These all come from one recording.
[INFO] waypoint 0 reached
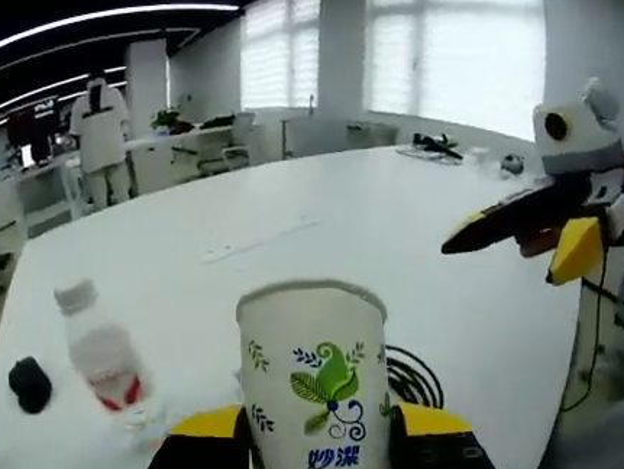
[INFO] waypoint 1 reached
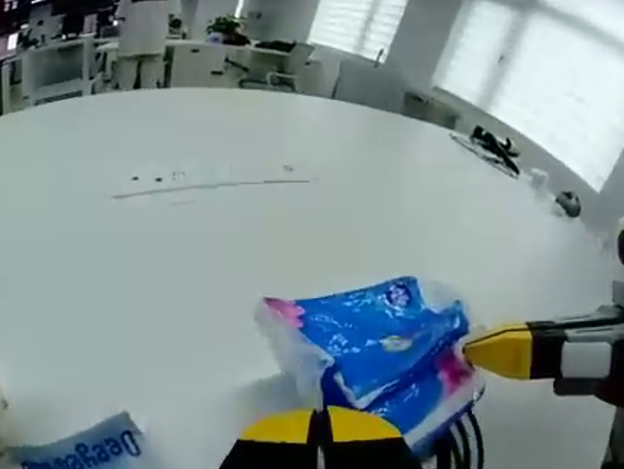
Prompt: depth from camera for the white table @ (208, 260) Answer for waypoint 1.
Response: Estimated at 0.9 ft.

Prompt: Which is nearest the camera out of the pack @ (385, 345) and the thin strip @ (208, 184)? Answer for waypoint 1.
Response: The pack.

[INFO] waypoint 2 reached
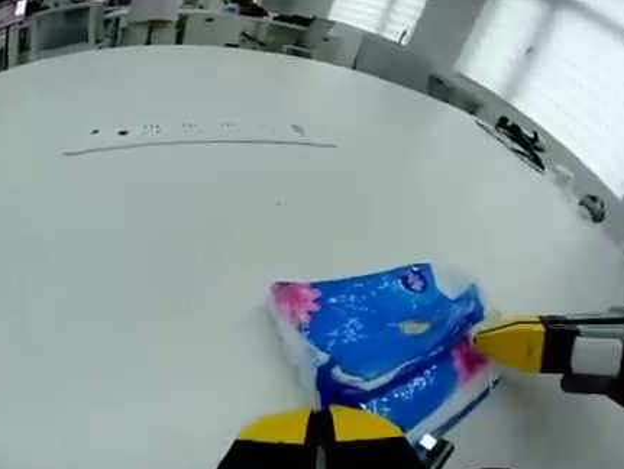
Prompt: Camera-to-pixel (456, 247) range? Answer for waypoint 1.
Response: Pixel (456, 247) sits about 1.4 ft away.

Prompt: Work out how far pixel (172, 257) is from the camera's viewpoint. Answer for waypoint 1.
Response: Close to 0.9 ft.

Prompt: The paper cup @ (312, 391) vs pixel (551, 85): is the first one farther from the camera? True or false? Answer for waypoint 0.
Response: False

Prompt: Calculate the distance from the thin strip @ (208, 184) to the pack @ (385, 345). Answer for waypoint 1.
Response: They're about 1.0 ft apart.

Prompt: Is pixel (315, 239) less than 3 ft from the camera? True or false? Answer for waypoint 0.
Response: True

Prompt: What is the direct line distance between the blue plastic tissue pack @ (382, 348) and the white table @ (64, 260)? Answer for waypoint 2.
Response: Roughly 0.6 ft in a straight line.

